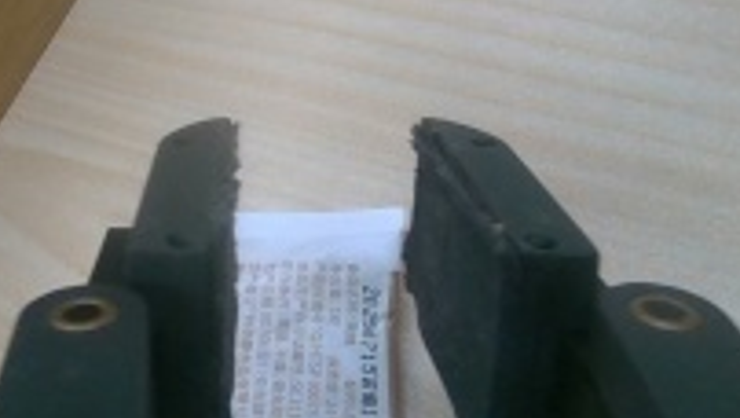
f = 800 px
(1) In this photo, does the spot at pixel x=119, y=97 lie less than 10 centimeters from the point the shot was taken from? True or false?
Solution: false
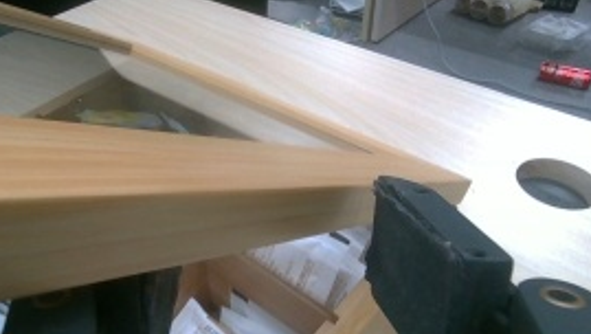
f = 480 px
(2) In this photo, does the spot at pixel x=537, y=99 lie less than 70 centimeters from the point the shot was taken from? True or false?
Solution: false
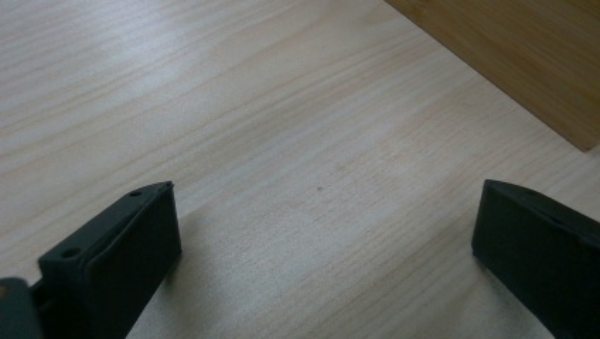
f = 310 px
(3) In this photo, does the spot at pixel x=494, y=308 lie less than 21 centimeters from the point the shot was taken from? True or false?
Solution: true
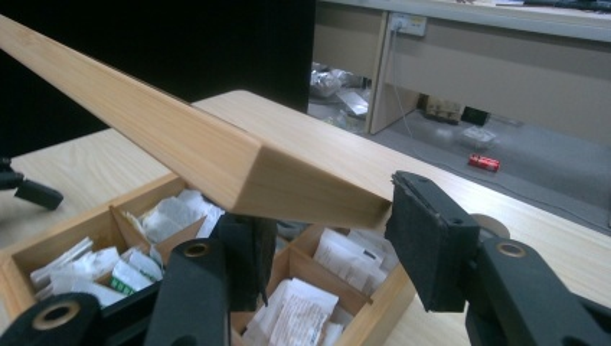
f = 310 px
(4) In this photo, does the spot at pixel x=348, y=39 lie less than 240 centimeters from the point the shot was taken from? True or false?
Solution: true
